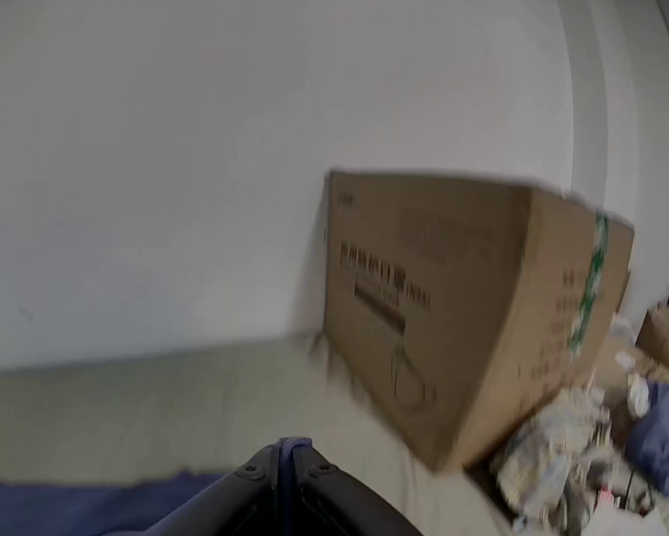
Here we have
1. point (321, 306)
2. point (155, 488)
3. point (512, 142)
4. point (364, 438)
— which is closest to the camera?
point (155, 488)

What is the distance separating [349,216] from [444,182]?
0.916 ft

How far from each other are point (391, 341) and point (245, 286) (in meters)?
0.451

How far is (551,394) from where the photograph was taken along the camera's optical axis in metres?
0.445

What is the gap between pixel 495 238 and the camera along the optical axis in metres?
0.329

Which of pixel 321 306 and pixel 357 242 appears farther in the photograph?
pixel 321 306

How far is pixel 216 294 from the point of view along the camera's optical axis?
788mm

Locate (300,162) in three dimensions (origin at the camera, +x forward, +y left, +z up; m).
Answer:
(0.778, 0.082, 0.278)

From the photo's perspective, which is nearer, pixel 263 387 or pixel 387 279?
pixel 387 279

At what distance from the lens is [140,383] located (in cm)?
56.5

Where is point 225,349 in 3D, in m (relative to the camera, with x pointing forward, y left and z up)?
(0.739, 0.282, -0.209)

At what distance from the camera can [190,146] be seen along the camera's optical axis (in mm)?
659

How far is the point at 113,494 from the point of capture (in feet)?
0.957

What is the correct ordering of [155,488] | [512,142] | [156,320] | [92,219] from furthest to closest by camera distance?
[512,142] > [156,320] > [92,219] > [155,488]

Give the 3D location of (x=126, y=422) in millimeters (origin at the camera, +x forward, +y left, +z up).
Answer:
(449, 403, -291)

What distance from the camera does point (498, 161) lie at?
0.999 metres

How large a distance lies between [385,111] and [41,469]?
116.7 centimetres

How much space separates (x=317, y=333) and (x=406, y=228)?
0.482 metres

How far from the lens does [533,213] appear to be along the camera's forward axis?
0.291 m

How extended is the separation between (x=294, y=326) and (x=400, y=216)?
52.2cm

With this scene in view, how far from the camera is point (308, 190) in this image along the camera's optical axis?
2.629ft

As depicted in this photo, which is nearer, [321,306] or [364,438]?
[364,438]

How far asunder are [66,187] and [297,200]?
597 millimetres
